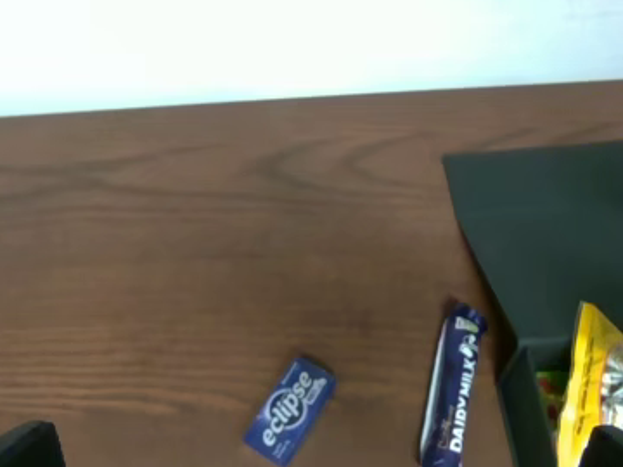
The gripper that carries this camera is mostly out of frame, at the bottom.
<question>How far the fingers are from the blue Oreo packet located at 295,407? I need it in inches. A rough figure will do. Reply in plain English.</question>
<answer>Approximately 14 in.</answer>
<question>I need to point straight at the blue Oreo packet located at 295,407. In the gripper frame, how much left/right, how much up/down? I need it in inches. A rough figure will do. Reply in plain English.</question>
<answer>The gripper should go 1 in to the left and 9 in down.</answer>
